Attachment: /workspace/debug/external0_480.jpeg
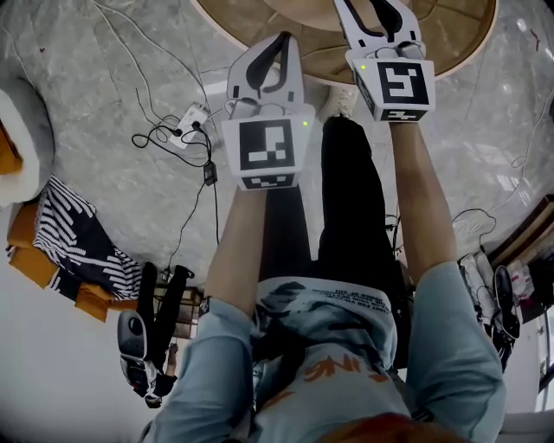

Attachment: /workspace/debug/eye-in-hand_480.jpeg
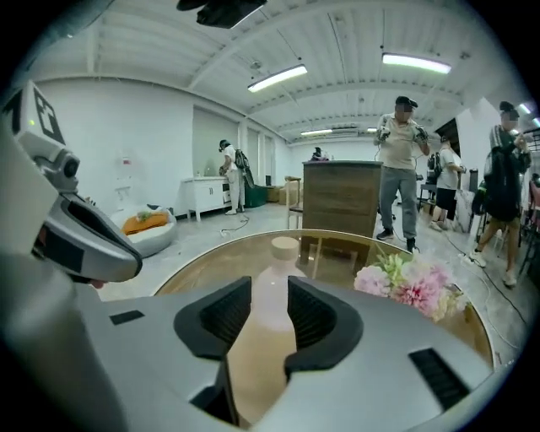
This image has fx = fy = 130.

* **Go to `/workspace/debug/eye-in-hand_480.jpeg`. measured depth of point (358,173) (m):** 0.62
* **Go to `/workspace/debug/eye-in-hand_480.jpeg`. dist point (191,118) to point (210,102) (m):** 0.74
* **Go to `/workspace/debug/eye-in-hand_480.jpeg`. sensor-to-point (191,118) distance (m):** 2.13
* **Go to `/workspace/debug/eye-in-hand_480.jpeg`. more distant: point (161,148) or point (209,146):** point (209,146)
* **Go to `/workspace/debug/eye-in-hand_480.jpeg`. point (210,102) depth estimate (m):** 2.37
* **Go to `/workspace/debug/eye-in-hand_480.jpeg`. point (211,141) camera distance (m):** 2.71
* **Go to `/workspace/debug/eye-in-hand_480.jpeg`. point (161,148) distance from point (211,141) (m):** 1.21
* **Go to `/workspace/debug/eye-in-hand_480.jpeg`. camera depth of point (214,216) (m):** 2.50
